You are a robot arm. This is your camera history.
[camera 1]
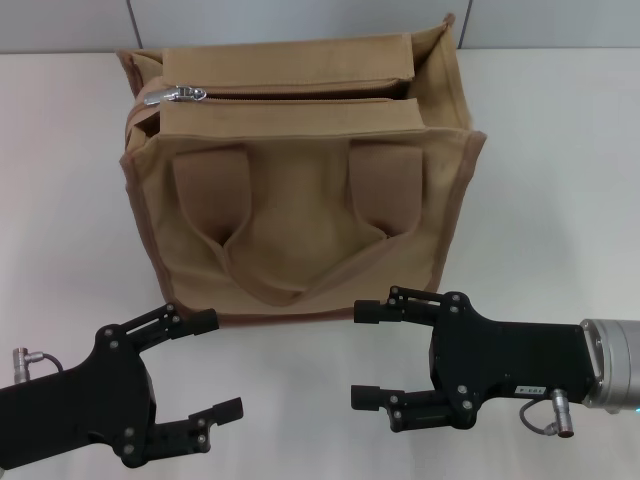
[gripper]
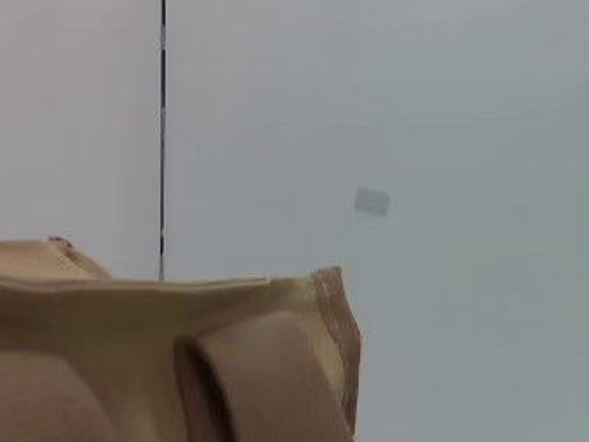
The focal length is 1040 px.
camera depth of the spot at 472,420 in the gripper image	88.4 cm.
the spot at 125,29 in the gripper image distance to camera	92.3 cm.
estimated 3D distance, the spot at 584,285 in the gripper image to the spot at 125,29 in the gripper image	44.9 cm.
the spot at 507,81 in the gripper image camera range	87.0 cm.
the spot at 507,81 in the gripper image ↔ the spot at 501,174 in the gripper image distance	7.9 cm.
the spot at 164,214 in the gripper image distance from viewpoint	99.1 cm.
